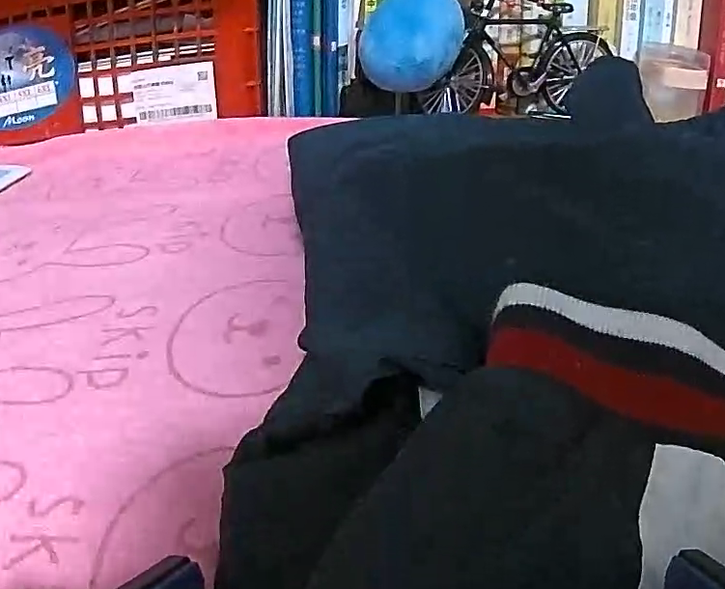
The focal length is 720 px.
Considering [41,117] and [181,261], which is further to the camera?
[41,117]

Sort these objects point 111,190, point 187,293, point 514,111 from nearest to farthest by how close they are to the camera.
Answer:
point 187,293 < point 111,190 < point 514,111

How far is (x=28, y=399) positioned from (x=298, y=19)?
1.104 feet

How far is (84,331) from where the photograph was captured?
9.89 inches

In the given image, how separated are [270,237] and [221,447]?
138 mm

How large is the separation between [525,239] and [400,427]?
8.9 cm

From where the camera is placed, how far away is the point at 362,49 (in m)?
0.459

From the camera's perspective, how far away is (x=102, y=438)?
19.8 cm

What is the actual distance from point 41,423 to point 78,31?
340 millimetres

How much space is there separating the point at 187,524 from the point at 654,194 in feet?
0.671

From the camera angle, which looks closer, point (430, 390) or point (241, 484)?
point (241, 484)

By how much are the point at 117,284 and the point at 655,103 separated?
0.412 meters

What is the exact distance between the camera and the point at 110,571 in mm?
154

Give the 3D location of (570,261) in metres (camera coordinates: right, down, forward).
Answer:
(0.066, -0.012, 0.227)

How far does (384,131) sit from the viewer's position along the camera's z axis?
0.308m

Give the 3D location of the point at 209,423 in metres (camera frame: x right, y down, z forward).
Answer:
(-0.044, 0.036, 0.204)

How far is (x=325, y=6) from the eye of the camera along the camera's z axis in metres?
0.465

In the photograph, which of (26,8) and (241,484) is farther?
(26,8)

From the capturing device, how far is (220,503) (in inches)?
6.88

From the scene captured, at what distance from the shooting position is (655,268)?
225mm

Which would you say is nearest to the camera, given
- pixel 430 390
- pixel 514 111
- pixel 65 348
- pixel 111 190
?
pixel 430 390

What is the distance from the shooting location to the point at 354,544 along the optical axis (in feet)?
0.436

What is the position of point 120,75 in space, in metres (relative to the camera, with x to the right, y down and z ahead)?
(-0.166, -0.152, 0.461)
